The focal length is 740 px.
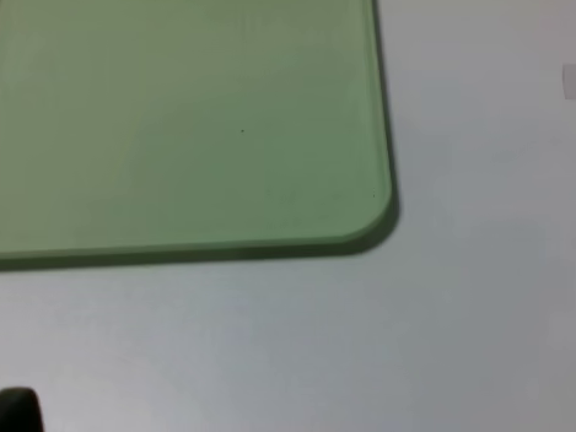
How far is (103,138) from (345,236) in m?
0.17

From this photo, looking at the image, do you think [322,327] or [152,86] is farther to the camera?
[152,86]

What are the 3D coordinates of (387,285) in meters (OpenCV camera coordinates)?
(0.054, 0.038, 0.401)

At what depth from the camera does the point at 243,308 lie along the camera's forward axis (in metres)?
0.40

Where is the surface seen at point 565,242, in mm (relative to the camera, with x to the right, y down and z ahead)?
(152, 15, 408)

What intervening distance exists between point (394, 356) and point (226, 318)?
0.09 meters

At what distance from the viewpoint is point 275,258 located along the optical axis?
41.8 cm

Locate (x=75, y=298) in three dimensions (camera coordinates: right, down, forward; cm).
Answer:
(-11.7, 4.6, 41.3)

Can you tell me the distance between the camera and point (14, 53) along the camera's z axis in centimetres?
51.7

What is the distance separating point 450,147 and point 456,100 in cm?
3.9

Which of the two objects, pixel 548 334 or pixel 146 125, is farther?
pixel 146 125

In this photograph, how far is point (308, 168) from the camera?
446mm

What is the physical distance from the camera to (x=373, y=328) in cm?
38.6

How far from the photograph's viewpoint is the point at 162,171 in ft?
1.49

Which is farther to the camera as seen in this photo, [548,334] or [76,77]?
[76,77]

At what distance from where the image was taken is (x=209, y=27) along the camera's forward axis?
516 mm

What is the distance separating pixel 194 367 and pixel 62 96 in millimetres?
215

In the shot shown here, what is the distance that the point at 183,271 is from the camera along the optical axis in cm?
41.9

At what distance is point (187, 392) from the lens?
37.2 centimetres

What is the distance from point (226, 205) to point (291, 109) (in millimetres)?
80

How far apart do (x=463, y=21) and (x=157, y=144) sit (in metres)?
0.22
